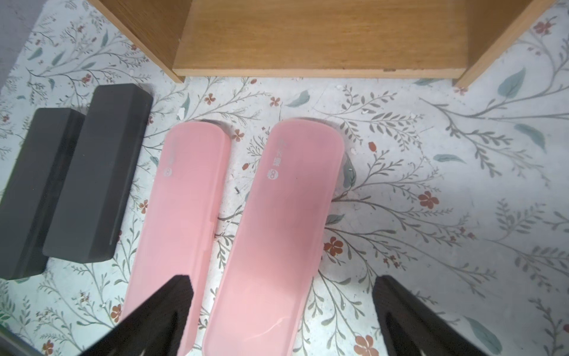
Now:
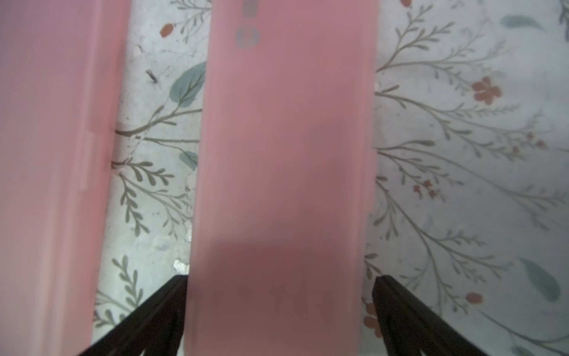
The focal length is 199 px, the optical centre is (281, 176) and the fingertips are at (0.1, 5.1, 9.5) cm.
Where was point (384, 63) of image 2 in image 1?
[361, 183]
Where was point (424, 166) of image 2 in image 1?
[389, 246]
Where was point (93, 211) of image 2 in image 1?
[205, 261]
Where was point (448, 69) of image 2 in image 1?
[401, 187]
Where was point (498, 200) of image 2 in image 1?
[443, 272]
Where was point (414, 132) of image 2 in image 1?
[382, 224]
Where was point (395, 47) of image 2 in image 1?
[367, 173]
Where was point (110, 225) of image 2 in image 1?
[211, 269]
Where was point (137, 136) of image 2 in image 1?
[228, 221]
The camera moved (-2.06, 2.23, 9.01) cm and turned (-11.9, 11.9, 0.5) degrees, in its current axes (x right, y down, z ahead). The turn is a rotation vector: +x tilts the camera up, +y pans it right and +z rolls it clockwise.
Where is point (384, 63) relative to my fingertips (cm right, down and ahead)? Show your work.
In image 1: (361, 183)
Lens distortion: small, but non-square pixels can throw off triangulation
Depth by eye ~ 10.8 cm
Right of the camera ~ 5.6 cm
Down from the camera ~ -5.7 cm
From the fingertips = (right, down, depth) - fingertips = (5.6, -5.7, 10.8) - (0.1, 5.1, 9.5) = (5.5, -10.8, 1.3) cm
Between the fingers? no
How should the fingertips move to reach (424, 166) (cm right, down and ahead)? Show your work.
In image 1: (389, 246)
Lens distortion: small
Corrected for the turn = (389, 246) rotated by (11.9, -11.9, -0.5) degrees = (337, 198)
Parallax in x = 337 - 424 = -87 px
Pixels from centre = 337 - 281 = 56 px
Depth = (focal length * move right - pixels from centre * move ahead) / parallax = (199 * (-2.06) - 56 * 9.01) / (-87) = (-409.94 - 504.56) / (-87) = -914.5 / (-87) = 10.5 cm
Right of the camera = (x - centre x) * depth / focal length = (424 - 281) * 10.5 / 199 = 7.5 cm
Down from the camera = (y - centre y) * depth / focal length = (166 - 176) * 10.5 / 199 = -0.5 cm
From the fingertips = (right, down, depth) - fingertips = (7.5, -0.5, 10.5) - (0.1, 5.1, 9.5) = (7.4, -5.6, 1.0) cm
Between the fingers? no
